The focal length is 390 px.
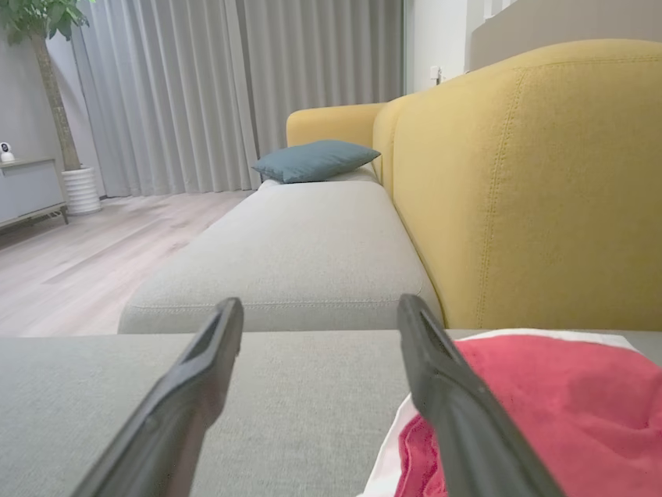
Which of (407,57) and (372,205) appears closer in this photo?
(372,205)

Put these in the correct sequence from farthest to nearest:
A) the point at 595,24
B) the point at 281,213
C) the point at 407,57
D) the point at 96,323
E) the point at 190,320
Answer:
the point at 407,57 → the point at 96,323 → the point at 281,213 → the point at 595,24 → the point at 190,320

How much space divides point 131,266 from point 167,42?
2619mm

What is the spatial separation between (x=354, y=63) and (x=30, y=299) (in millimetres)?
3087

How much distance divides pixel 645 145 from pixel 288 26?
3.581 metres

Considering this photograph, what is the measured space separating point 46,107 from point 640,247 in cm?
402.1

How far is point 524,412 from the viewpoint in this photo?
0.183 metres

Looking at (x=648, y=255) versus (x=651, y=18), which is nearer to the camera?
(x=648, y=255)

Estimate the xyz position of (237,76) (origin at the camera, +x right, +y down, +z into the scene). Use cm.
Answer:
(-85.0, -155.9, 357.3)

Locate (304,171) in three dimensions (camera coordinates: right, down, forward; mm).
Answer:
(-117, -326, 1669)

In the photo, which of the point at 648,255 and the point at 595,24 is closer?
the point at 648,255

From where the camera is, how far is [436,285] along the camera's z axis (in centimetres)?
68.7

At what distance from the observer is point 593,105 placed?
454 millimetres

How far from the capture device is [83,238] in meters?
2.433

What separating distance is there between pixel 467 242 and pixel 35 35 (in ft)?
12.337

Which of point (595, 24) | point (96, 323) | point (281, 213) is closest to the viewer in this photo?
point (595, 24)

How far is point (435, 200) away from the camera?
0.731m

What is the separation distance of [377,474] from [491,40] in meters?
1.542

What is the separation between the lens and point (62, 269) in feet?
6.112

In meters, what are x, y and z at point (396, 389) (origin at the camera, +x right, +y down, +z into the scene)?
(0.056, 0.121, 0.324)

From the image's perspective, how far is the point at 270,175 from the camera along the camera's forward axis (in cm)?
185.5

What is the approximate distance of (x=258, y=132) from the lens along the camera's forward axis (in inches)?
147.15

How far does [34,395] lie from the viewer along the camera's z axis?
341 mm
